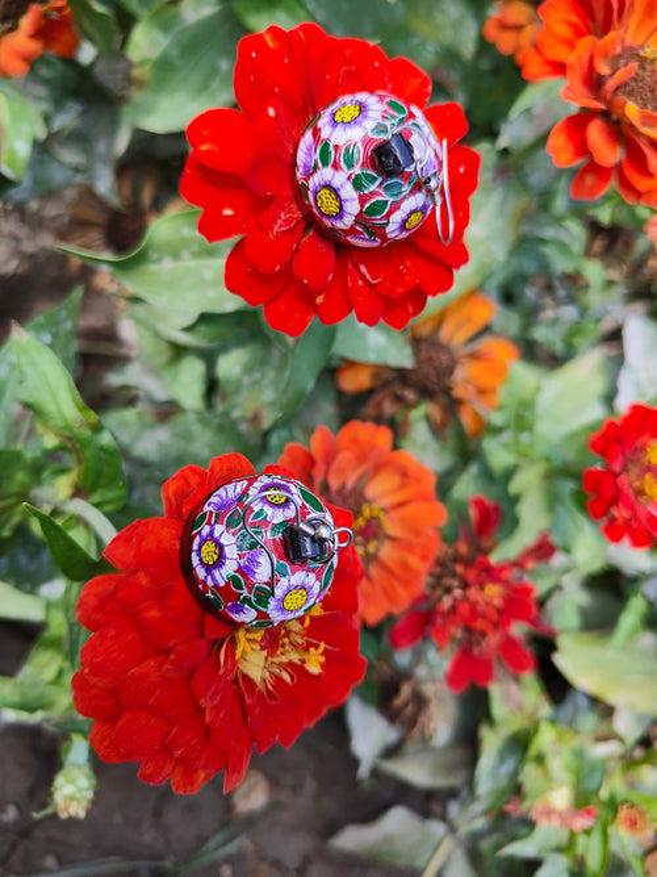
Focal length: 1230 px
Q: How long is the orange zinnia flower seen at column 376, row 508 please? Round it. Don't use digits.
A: Five centimetres
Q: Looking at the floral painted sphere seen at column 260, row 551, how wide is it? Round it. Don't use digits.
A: Four centimetres
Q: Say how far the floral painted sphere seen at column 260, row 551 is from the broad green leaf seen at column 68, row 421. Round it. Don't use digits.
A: Eight centimetres
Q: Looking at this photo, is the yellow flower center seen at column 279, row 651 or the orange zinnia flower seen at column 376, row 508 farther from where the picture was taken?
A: The orange zinnia flower
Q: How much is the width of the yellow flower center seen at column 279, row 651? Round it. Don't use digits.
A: Two centimetres
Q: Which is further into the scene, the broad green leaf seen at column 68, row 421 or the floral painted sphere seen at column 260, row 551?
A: The broad green leaf
